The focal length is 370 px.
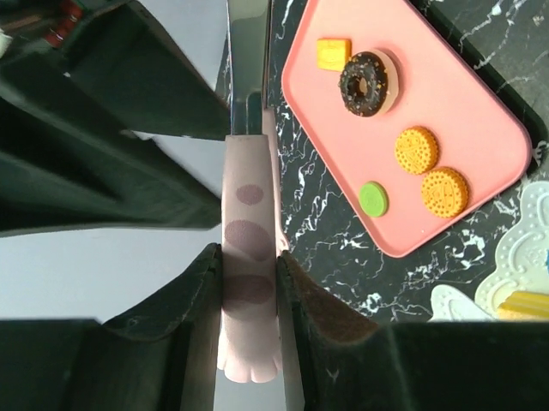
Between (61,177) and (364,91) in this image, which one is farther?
(364,91)

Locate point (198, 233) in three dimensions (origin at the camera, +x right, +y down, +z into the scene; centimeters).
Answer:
(-15.1, 5.5, 73.1)

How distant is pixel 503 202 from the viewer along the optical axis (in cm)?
32.9

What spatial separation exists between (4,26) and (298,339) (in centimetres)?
12.1

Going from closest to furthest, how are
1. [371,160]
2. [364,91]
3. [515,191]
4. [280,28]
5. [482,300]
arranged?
[515,191], [482,300], [364,91], [371,160], [280,28]

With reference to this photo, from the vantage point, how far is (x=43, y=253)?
2.124ft

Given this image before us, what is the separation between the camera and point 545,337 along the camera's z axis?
3.4 centimetres

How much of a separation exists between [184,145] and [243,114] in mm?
715

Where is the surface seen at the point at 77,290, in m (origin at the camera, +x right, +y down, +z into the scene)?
(-0.350, 0.151, 0.636)

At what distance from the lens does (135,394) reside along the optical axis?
0.159ft

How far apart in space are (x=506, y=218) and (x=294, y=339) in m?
0.317

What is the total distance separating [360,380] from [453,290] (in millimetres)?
400

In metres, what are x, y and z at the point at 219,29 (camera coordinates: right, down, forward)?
(-0.108, -0.341, 0.713)

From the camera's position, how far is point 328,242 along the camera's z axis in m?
0.589

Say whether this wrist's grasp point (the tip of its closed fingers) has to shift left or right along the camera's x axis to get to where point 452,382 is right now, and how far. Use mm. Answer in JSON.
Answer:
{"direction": "right", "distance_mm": 25}

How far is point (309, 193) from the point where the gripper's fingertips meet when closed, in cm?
45.7

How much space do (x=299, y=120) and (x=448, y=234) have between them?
0.257 metres

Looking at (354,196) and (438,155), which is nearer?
(438,155)

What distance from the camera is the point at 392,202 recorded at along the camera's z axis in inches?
17.27

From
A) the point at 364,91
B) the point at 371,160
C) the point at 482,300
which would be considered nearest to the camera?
the point at 482,300

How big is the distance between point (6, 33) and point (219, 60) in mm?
727

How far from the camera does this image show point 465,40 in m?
0.317

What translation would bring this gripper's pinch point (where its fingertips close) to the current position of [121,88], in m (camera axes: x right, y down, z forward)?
(-0.067, -0.078, 0.034)

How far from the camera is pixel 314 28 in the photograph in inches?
18.47

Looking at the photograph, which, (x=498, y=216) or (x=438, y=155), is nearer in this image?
(x=498, y=216)

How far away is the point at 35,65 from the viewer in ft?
0.321

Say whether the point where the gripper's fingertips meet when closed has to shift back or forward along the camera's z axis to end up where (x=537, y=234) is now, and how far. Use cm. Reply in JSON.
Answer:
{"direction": "forward", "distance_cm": 15.0}
